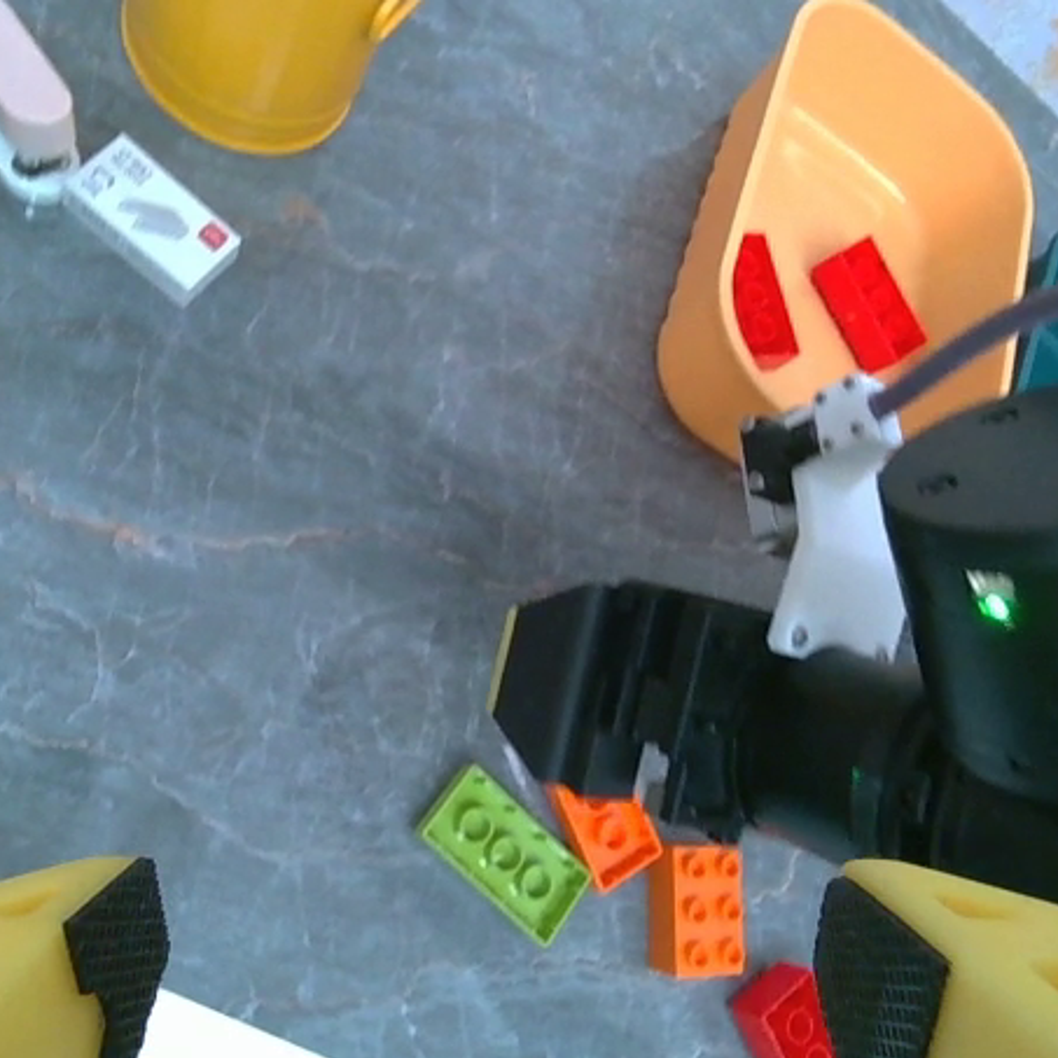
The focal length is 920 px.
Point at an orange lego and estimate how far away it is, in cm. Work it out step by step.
Position in the image: (694, 928)
Edges: (697, 846), (697, 977)
Size in the image = 977 - 846 = 131 px
Real size ≈ 4.8 cm
Depth = focal length × real size / size in the image = 920 × 4.8 / 131 = 33.7 cm
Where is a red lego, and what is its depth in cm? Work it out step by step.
Position in the image: (855, 286)
Edges: (838, 323), (899, 289)
Size in the image = √((899 - 838)² + (323 - 289)²) = 70 px
Real size ≈ 3.6 cm
Depth = focal length × real size / size in the image = 920 × 3.6 / 70 = 47.3 cm
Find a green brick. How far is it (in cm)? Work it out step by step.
Position in the image: (477, 827)
Edges: (477, 889), (536, 823)
Size in the image = √((536 - 477)² + (889 - 823)²) = 89 px
Real size ≈ 3.2 cm
Depth = focal length × real size / size in the image = 920 × 3.2 / 89 = 33.1 cm
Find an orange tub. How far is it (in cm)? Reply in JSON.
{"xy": [855, 141], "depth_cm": 50.1}
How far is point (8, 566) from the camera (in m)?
0.294
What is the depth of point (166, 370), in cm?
32.9
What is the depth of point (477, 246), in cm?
39.8
